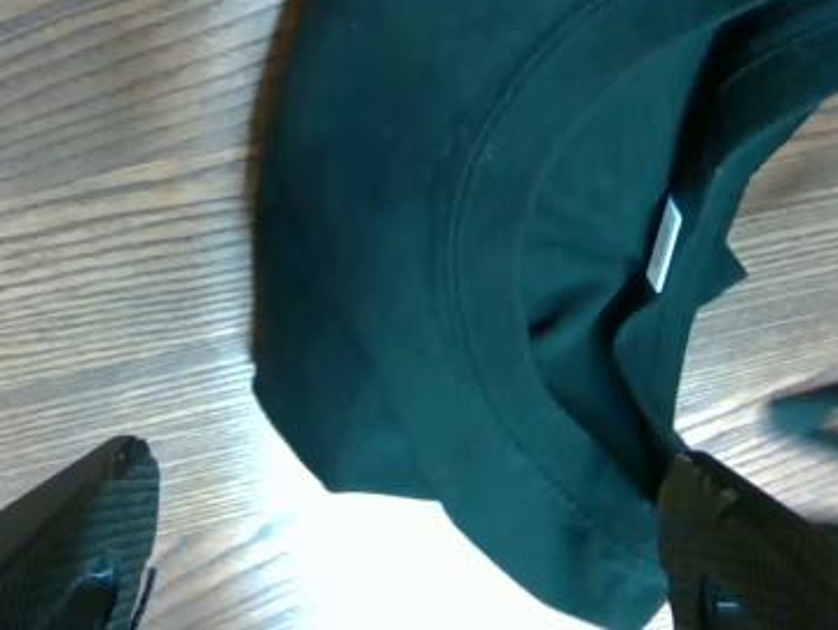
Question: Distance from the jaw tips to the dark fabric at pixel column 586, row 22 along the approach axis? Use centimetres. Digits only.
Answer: 15.2

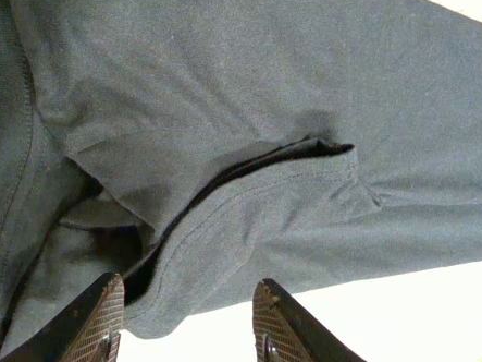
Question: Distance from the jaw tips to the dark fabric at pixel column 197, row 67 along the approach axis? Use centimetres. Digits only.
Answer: 10.9

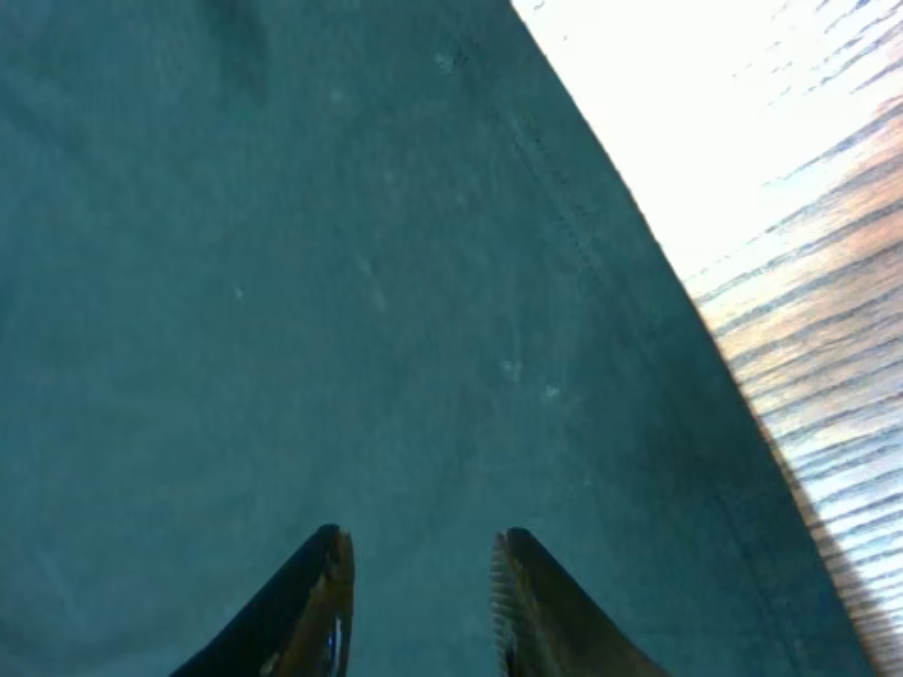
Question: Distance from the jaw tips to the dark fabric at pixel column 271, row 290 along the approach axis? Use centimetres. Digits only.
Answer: 14.1

